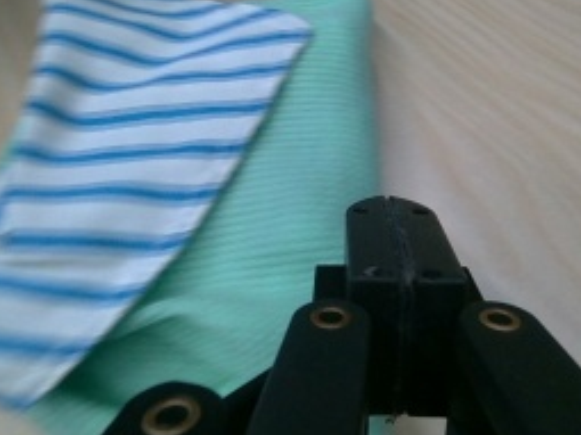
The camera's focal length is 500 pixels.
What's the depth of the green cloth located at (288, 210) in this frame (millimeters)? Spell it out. one hundred thirty-one millimetres
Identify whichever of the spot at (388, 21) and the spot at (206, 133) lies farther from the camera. the spot at (388, 21)
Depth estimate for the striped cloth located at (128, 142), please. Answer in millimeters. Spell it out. one hundred fifty-eight millimetres
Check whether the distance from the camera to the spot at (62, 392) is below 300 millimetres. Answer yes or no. yes
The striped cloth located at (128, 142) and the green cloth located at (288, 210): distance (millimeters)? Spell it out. sixty millimetres
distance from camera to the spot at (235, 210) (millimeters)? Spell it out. one hundred forty-five millimetres
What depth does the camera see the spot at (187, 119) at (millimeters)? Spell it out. one hundred fifty-eight millimetres
